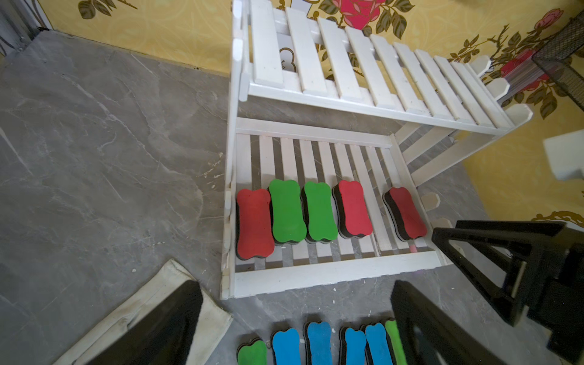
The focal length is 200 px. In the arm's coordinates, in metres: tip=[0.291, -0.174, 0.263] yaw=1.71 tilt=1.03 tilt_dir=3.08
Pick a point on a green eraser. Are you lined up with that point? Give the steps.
Green eraser: pixel (289, 228)
Spot straight below the gripper: (254, 298)
Offset right in the image ≈ 0.030 m
Offset up in the image ≈ 0.062 m
Image right, in the arm's axes = (cos(yaw), sin(yaw)) = (cos(1.71), sin(1.71)) = (-0.139, 0.990)
Image up, in the arm's axes = (-sin(yaw), cos(yaw)) = (-0.990, -0.139)
Move = offset right * image right + offset up * image up = 0.030 * (-0.139, 0.990) + 0.062 * (-0.990, -0.139) = (-0.066, 0.021) m
Goal = tip + move = (0.291, -0.174) + (-0.066, 0.021) = (0.225, -0.153) m
Distance to move = sqrt((-0.066)^2 + 0.021^2) = 0.069 m
Lined up (within 0.02 m)? 0.069 >= 0.02, so no
